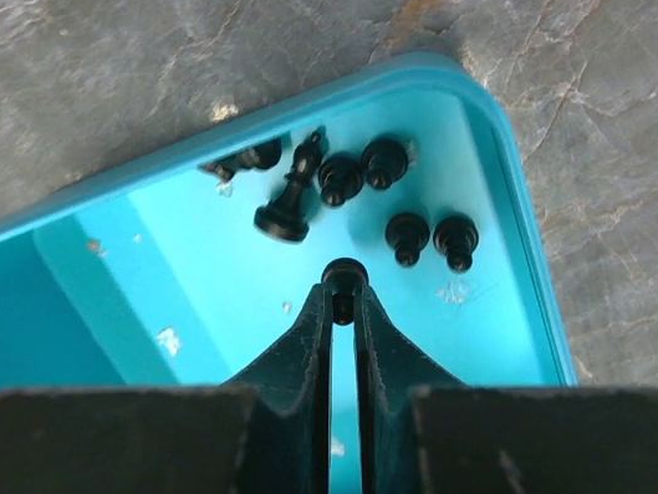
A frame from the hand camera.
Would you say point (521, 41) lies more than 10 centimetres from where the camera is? yes
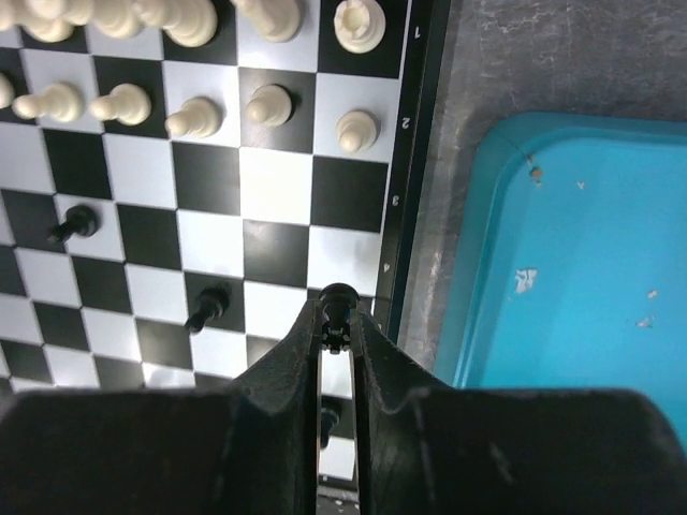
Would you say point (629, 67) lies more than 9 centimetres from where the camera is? yes
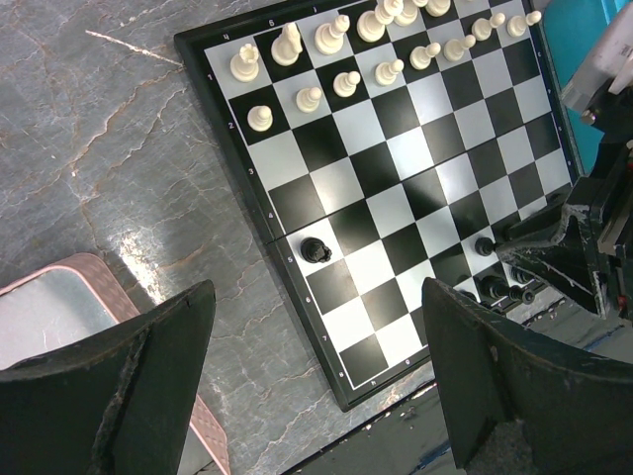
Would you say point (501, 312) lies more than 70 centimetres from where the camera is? no
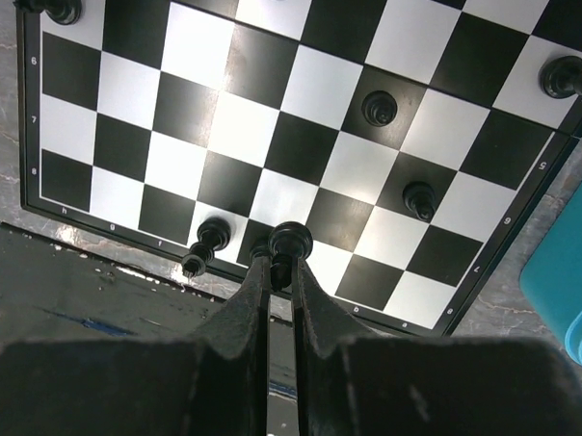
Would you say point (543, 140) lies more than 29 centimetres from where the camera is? no
